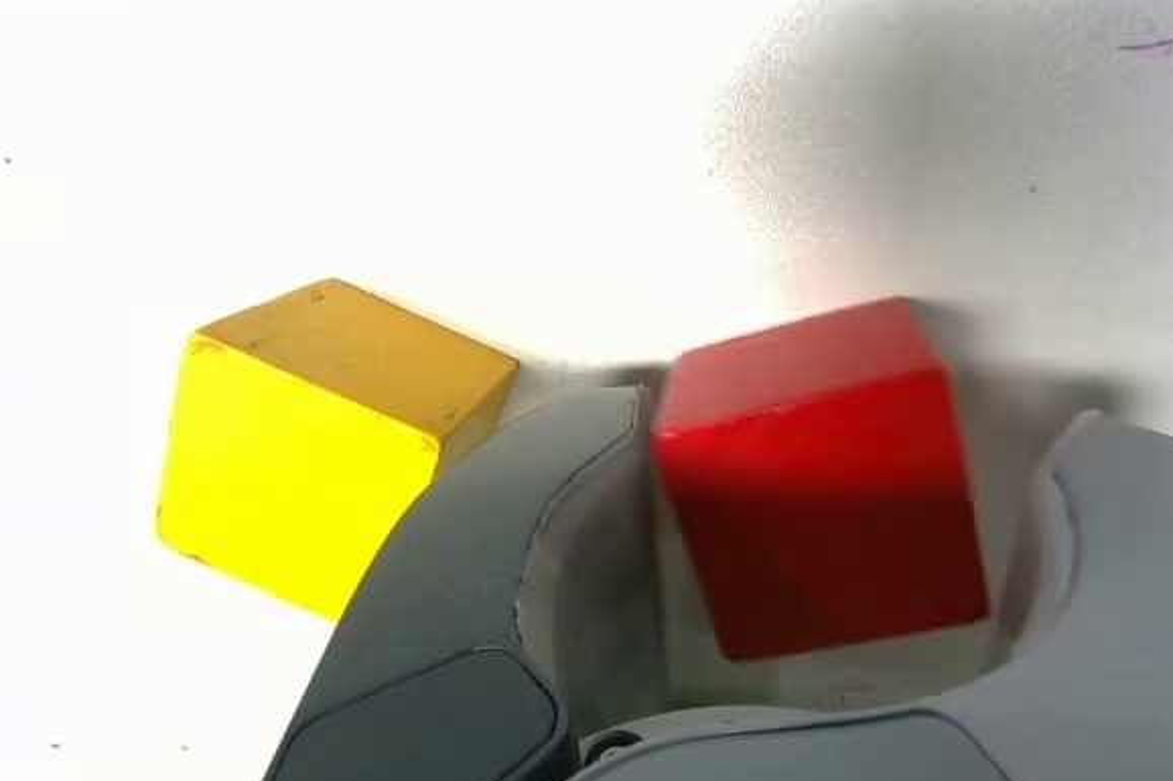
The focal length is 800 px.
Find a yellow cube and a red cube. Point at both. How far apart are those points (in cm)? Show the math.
Yellow cube: at (303, 441), depth ≈ 11.7 cm
Red cube: at (824, 487), depth ≈ 10.7 cm
Offset in the image plane ≈ 7.5 cm
Depth offset = 11.7 - 10.7 = 1.0 cm
Straight-line distance = sqrt(offset in the image plane^2 + depth offset^2) = sqrt(7.5^2 + 1.0^2) = 7.6 cm
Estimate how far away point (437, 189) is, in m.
0.138
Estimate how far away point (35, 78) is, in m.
0.139
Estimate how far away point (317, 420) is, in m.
0.116
